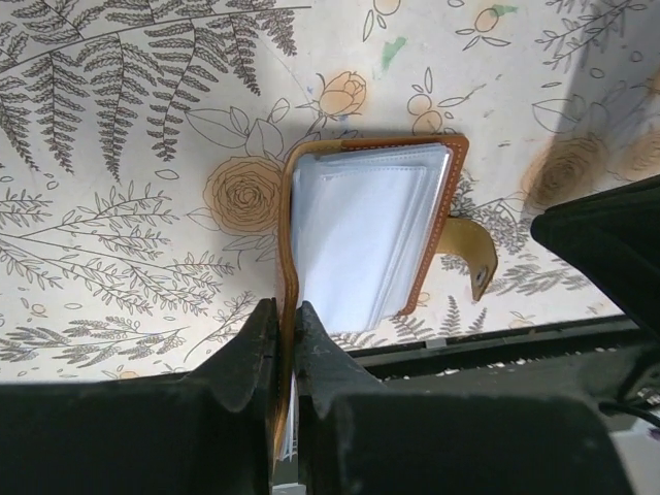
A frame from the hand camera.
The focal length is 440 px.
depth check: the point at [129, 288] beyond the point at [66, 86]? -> Yep
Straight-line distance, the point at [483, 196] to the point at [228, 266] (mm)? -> 126
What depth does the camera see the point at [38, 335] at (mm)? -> 216
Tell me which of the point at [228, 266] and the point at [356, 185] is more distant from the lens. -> point at [228, 266]
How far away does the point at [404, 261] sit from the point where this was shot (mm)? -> 219
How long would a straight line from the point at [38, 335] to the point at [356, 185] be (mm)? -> 180
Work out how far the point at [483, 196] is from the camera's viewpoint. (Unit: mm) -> 217
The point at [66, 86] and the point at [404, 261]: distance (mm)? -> 160
